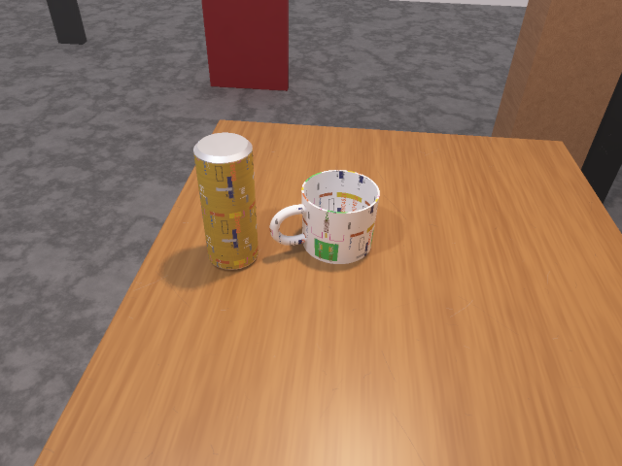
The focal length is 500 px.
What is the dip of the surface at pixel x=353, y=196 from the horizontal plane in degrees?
roughly 89 degrees
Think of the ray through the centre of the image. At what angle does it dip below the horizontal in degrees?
roughly 38 degrees
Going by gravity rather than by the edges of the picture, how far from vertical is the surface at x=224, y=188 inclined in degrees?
roughly 0 degrees
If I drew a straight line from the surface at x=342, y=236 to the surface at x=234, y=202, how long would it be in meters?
roughly 0.115 meters
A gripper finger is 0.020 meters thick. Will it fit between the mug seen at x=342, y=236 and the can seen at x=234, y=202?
no
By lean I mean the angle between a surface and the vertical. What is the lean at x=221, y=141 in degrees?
roughly 90 degrees
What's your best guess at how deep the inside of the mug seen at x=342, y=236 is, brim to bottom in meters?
roughly 0.061 meters
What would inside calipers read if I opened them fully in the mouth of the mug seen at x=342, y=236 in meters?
roughly 0.077 meters
